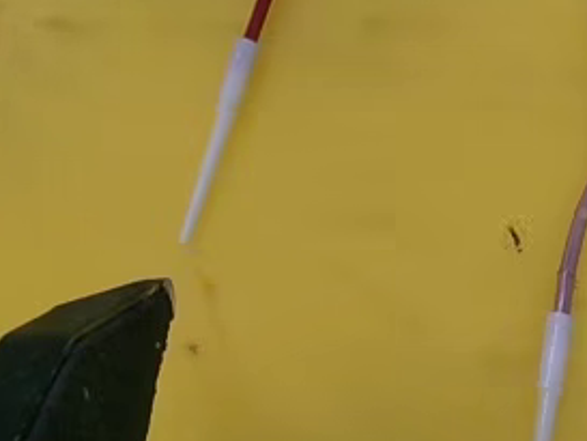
what depth is the spot at pixel (196, 353) at
[1] 1.07 metres
[2] 0.15 metres
[3] 0.56 metres
[4] 0.29 metres

2

what depth is the spot at pixel (99, 41) at
[1] 0.18 metres
[2] 0.28 metres
[3] 0.12 metres

1

what depth is the spot at pixel (321, 9) at
[1] 0.18 metres
[2] 0.04 metres
[3] 0.09 metres

1

what depth is the spot at pixel (256, 63) at
[1] 0.10 metres
[2] 0.18 metres

2

